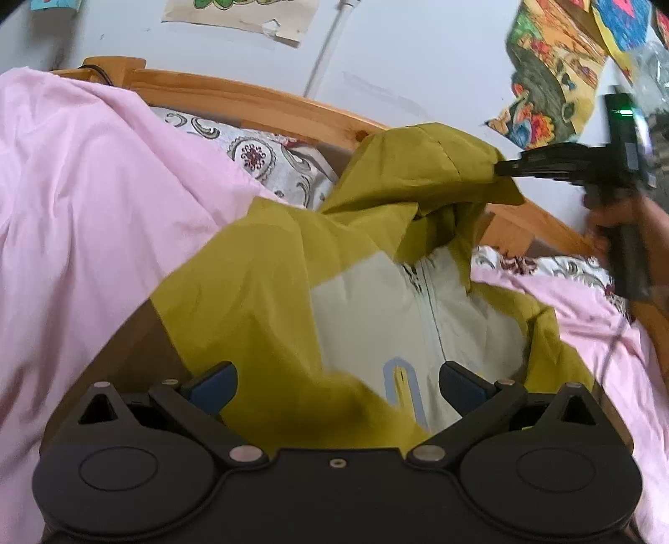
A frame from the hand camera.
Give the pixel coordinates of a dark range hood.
not in frame
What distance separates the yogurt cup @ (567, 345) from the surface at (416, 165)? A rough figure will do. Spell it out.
not in frame
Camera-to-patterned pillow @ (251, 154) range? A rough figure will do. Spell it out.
thirty-five centimetres
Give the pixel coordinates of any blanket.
(84, 209)
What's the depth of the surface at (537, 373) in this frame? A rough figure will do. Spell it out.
thirty centimetres
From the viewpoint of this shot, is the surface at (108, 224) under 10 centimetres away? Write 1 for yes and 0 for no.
0
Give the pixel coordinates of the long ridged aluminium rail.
long ridged aluminium rail not visible
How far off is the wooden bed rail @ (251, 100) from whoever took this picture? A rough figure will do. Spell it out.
thirty-eight centimetres
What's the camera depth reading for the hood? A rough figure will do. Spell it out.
thirty-four centimetres
